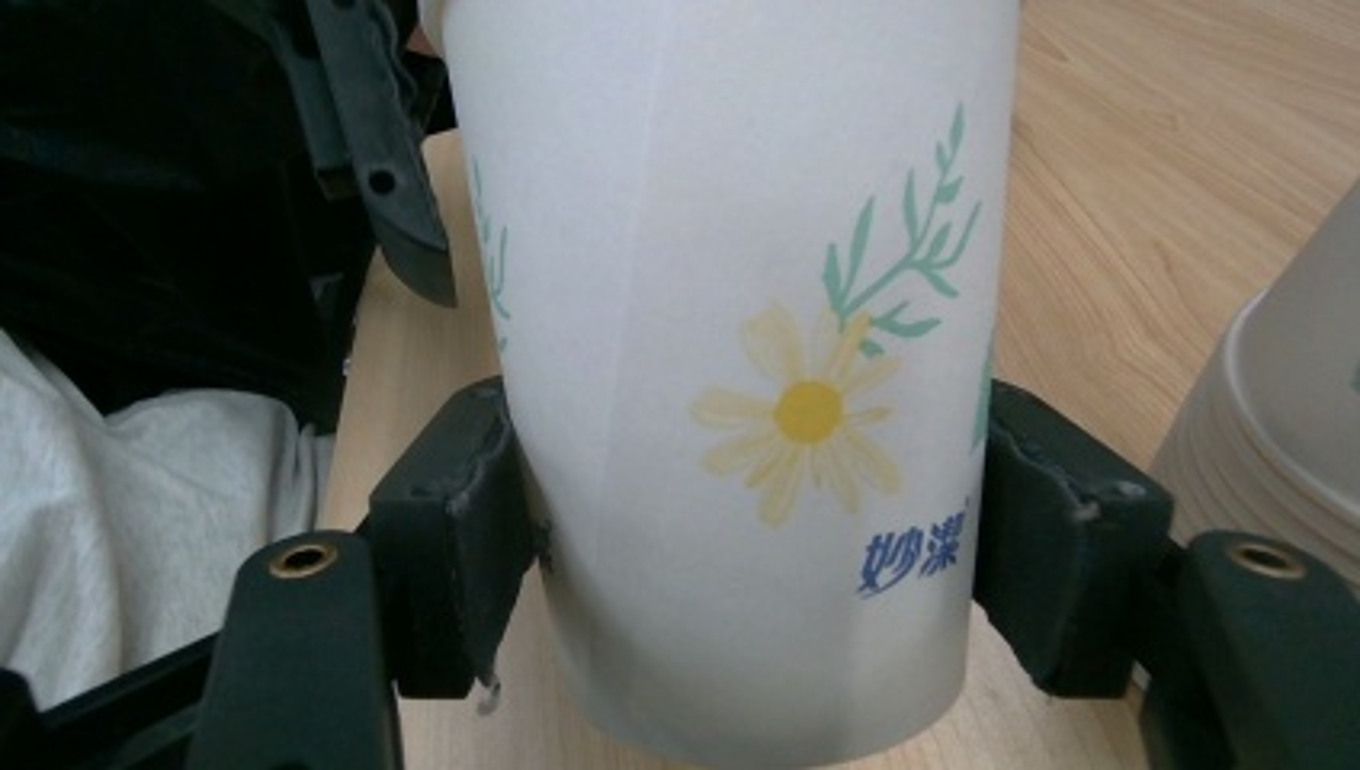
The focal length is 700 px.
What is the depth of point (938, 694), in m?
0.083
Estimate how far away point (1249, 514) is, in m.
0.126
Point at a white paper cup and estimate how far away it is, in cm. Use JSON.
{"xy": [739, 152], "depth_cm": 5.9}
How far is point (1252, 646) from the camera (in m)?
0.052
